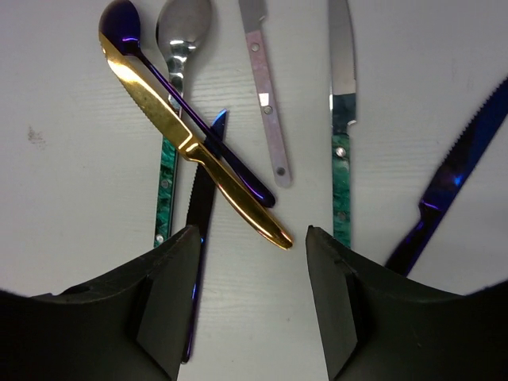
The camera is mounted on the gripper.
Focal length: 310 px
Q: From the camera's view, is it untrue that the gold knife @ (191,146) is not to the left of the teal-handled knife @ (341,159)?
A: yes
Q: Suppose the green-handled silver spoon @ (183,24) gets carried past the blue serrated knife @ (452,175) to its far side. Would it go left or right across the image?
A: right
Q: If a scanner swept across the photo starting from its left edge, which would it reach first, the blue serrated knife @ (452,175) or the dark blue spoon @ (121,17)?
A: the dark blue spoon
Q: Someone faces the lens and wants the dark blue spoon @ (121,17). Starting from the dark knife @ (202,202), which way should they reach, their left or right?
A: right
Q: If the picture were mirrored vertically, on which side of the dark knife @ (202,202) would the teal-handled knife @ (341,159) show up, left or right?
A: right
